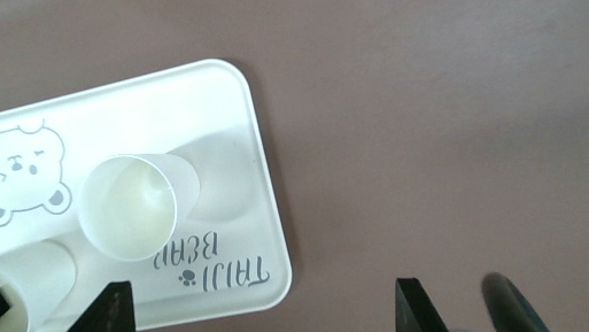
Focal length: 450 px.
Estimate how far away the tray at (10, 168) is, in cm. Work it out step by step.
Actual size: about 22.3 cm
Edges: (82, 92), (142, 329)
Apparent size = sqrt((142 - 82)^2 + (329 - 92)^2) = 244 px
Depth = focal length * actual size / apparent size = 450 * 22.3 / 244 = 41.1 cm
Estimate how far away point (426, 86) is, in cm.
36.8
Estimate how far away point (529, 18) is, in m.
0.355
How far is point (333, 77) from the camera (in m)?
0.376
